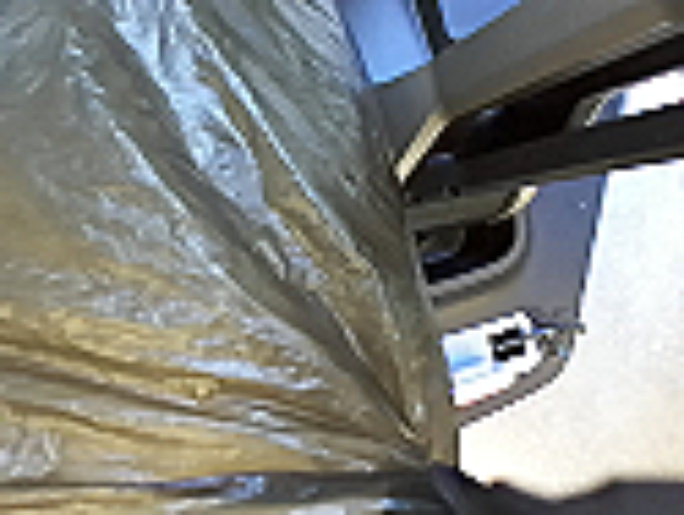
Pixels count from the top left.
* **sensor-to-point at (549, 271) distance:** 51.5 centimetres
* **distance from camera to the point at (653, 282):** 118.4 centimetres
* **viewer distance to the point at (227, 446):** 11.6 centimetres
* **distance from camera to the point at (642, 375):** 117.8 centimetres
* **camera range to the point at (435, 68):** 26.8 centimetres
